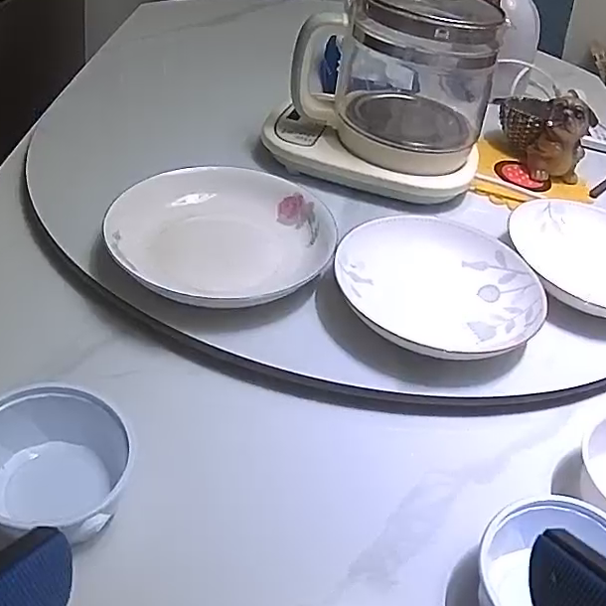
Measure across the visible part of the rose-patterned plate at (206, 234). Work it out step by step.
True span ≈ 20.1 cm
Edges: (104, 236), (337, 236)
Apparent span = 337 − 104 = 233 px
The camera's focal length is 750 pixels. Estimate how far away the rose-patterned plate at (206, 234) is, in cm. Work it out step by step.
Distance from the camera = focal length × true span / apparent span = 750 × 20.1 / 233 = 64.7 cm
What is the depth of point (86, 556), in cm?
45.7
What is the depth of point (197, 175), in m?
0.70
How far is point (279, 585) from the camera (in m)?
0.46
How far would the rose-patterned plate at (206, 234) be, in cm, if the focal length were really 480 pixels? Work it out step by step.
Distance from the camera = focal length × true span / apparent span = 480 × 20.1 / 233 = 41.4 cm
